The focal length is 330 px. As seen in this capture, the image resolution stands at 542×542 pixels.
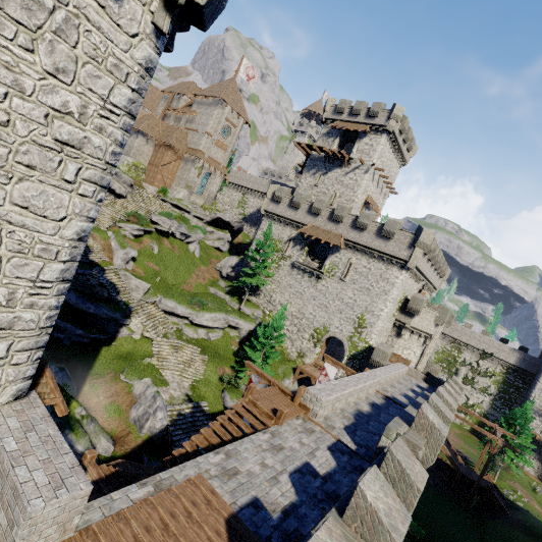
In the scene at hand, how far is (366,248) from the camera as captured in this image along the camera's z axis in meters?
34.8

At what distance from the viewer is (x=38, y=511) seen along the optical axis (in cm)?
516

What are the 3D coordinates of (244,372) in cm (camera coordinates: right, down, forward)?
(-246, 929, 3004)

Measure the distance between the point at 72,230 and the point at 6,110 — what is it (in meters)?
2.18

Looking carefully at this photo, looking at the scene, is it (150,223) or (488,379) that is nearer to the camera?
(150,223)

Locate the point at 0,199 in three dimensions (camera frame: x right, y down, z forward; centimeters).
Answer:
(-445, -119, 542)

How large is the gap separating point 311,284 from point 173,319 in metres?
15.7

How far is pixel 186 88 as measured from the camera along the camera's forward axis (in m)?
52.8

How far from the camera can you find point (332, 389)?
1582 centimetres

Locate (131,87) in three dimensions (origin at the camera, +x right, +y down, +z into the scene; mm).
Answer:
(-2669, -3539, 6287)

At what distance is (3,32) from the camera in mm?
4741

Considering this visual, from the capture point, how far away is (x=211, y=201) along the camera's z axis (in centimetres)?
5280

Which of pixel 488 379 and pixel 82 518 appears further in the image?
pixel 488 379

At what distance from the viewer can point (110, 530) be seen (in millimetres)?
6243

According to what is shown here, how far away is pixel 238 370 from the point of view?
31722 mm

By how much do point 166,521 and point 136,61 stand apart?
9.22 metres

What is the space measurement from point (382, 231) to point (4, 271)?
32.5 metres

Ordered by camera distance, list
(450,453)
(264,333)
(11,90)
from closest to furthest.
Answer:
1. (11,90)
2. (264,333)
3. (450,453)

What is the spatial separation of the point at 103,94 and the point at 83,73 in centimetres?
41

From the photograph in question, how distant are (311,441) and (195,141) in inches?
1831

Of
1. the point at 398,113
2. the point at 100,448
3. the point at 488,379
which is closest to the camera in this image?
the point at 100,448

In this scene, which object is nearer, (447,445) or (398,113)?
(447,445)

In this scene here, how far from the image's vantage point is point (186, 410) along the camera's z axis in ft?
79.5
